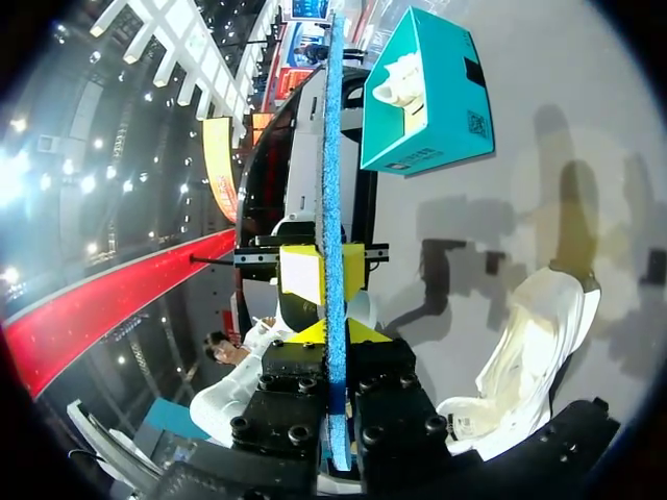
From the lens, the spot at (285, 200) is about 8.4 feet away.
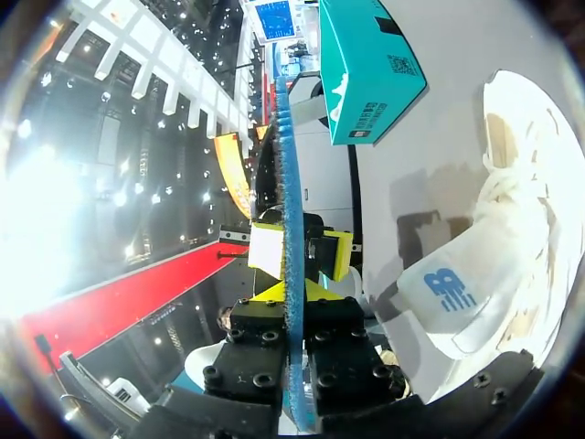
From the lens, the spot at (344, 341) is about 0.2 feet away.
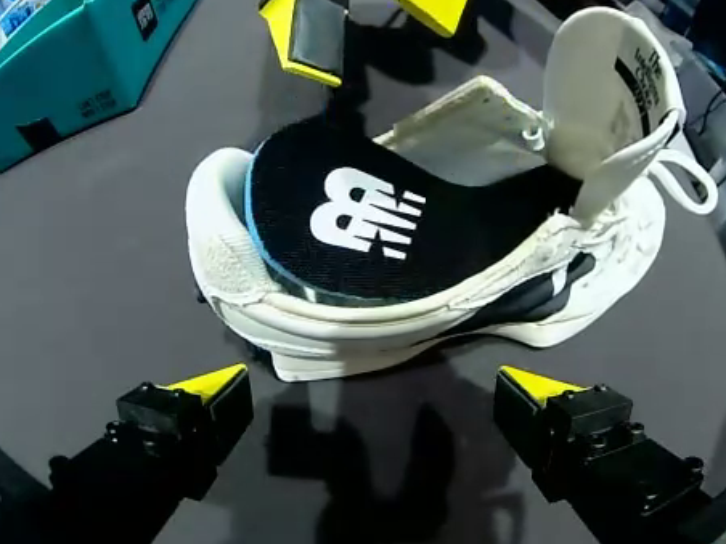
From the lens, the dark insole at pixel (354, 220) is about 0.4 feet away.
